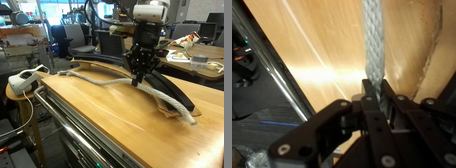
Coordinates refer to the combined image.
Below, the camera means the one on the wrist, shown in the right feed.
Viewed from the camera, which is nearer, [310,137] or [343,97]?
[310,137]

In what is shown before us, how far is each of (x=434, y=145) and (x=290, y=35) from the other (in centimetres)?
25.4

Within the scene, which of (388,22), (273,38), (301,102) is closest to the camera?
(388,22)

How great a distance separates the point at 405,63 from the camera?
0.245 meters

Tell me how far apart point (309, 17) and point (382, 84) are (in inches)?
6.17

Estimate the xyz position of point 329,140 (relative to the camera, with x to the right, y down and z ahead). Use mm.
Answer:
(-9, 35, 106)

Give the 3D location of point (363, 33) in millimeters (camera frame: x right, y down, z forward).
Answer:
(28, -71, 240)

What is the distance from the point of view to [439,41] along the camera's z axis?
218mm

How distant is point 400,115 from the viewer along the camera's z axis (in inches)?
4.56

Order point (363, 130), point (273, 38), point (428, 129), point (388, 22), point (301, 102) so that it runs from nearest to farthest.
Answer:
point (428, 129) → point (363, 130) → point (388, 22) → point (273, 38) → point (301, 102)

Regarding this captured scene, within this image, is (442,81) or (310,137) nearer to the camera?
(310,137)

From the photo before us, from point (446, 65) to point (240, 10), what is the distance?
0.330 metres

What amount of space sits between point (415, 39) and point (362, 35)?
7.2cm

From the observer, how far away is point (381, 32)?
14.1 cm

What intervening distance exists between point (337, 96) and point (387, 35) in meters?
0.137

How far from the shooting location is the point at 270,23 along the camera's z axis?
267mm

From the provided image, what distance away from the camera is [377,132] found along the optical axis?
0.275 feet

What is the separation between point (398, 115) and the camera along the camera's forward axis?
4.68 inches

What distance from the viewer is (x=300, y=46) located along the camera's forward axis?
0.900 feet

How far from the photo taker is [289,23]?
25.9 cm

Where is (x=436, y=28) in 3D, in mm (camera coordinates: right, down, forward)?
(116, -70, 212)

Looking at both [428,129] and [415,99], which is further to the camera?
[415,99]

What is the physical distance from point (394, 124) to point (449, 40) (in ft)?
0.507
